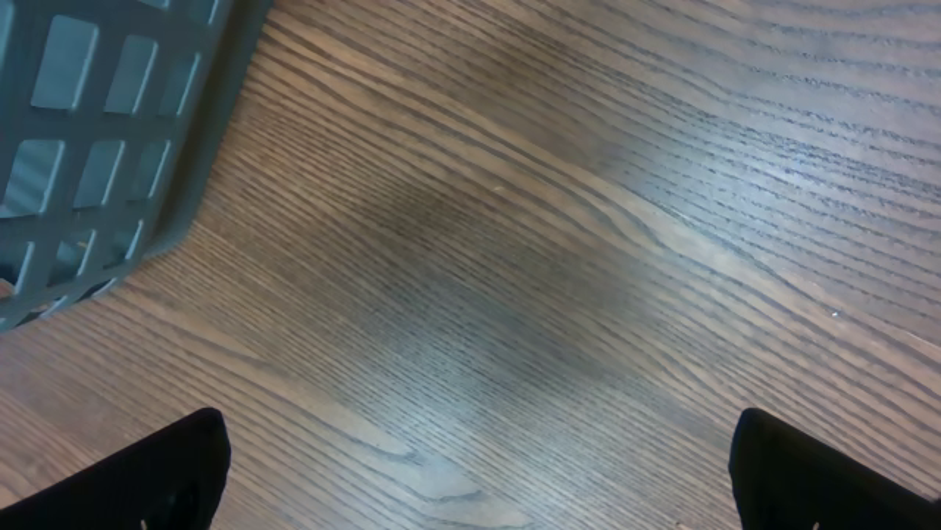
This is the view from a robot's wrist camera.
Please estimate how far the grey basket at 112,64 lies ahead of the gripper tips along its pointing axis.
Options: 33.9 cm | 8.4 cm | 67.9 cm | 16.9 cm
8.4 cm

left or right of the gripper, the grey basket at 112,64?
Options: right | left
left

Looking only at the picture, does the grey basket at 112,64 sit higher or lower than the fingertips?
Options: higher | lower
higher

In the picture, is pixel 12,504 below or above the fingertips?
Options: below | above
below

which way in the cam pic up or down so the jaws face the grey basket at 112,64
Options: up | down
up

